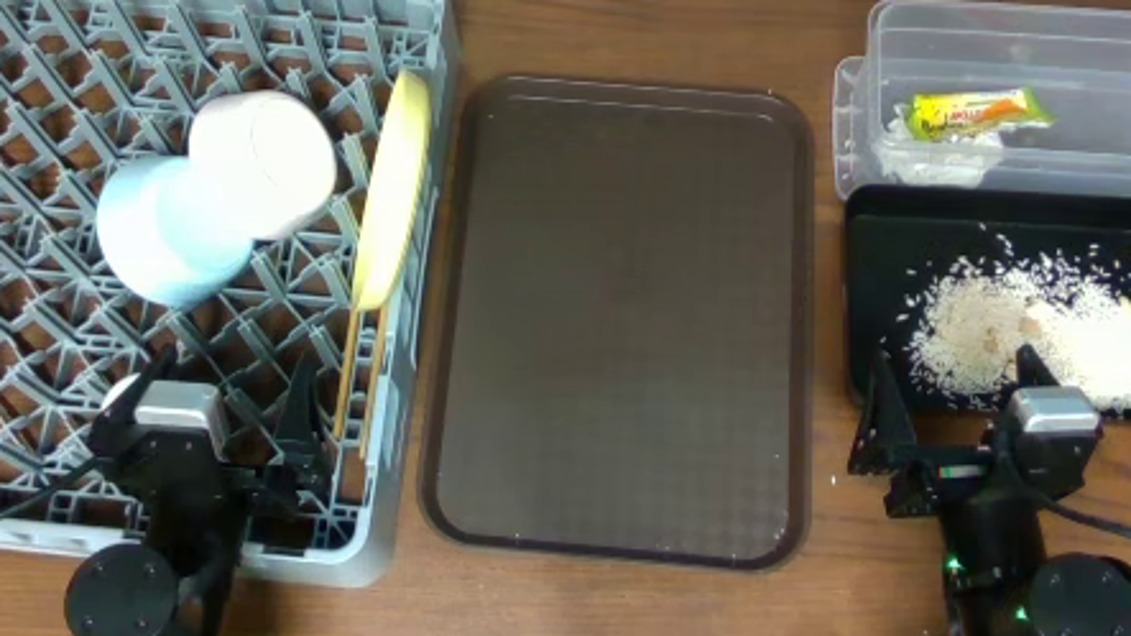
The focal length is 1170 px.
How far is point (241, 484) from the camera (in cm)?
68.3
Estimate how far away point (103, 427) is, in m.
0.70
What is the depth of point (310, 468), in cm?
70.6
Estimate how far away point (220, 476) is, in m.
0.69
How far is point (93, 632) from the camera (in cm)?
58.3
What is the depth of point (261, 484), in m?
0.68
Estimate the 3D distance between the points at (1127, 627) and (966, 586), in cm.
10.9
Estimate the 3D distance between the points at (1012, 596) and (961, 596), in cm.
7.4
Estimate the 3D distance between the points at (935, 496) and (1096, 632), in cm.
13.3
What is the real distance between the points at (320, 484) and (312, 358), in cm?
7.9
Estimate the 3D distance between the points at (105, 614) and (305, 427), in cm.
16.0
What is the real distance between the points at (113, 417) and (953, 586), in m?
0.51
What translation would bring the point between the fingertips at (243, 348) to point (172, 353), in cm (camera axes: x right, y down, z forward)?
-4.6, 0.3, -0.3
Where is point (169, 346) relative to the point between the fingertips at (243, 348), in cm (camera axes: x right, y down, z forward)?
-4.6, -0.2, -0.8
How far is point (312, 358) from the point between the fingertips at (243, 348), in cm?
5.0
